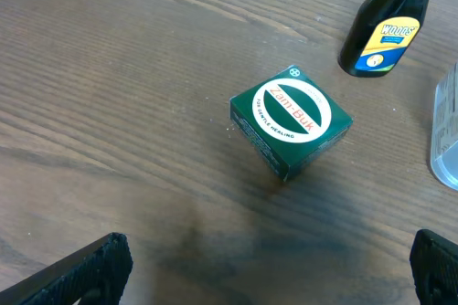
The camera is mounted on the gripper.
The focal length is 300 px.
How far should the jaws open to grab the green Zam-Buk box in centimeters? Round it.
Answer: 6 centimeters
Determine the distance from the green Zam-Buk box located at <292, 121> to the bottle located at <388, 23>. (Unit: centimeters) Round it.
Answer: 11 centimeters
